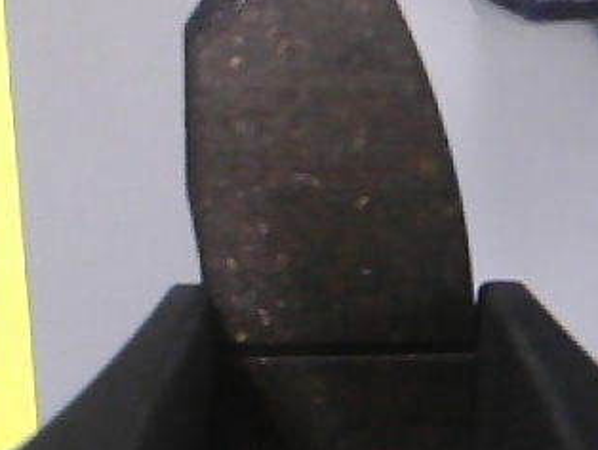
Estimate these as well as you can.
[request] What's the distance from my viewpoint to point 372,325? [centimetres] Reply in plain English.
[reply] From the viewpoint of this photo, point 372,325 is 13.3 cm away.
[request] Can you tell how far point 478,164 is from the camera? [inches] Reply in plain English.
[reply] In this image, the depth of point 478,164 is roughly 55.9 in.
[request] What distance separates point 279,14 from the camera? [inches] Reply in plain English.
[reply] The estimated depth of point 279,14 from the camera is 5.5 in.
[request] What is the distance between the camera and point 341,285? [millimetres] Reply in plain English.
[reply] In this image, the depth of point 341,285 is roughly 132 mm.
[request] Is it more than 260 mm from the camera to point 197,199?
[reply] no
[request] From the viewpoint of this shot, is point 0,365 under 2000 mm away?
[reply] yes
